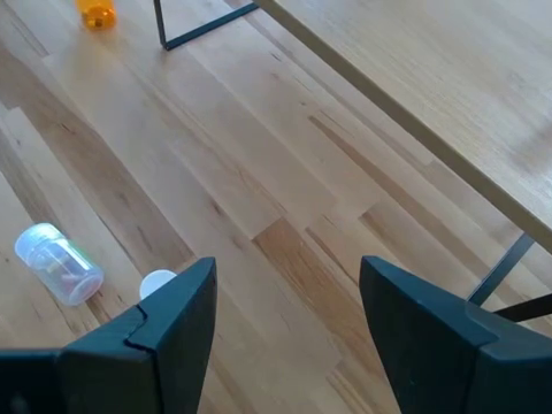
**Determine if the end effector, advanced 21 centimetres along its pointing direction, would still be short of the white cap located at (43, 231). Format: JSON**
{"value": false}

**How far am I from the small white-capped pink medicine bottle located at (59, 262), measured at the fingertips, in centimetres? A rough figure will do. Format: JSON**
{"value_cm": 22}

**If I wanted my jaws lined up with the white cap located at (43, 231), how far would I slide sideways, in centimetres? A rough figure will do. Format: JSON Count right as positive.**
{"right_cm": -17}

